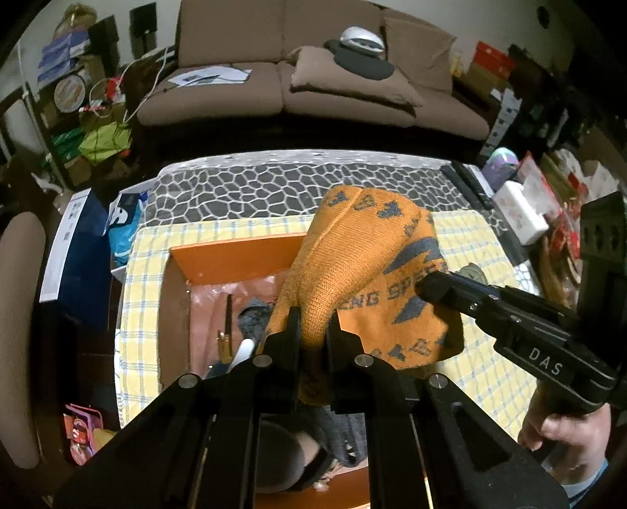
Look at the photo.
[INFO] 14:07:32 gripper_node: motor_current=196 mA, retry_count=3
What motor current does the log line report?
196 mA
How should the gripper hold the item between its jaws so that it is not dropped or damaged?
Firmly, without overstretching the fabric
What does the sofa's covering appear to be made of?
The sofa appears to be covered in a soft woven fabric.
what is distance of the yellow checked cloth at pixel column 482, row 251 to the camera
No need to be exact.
43 centimetres.
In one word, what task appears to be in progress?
Sorting
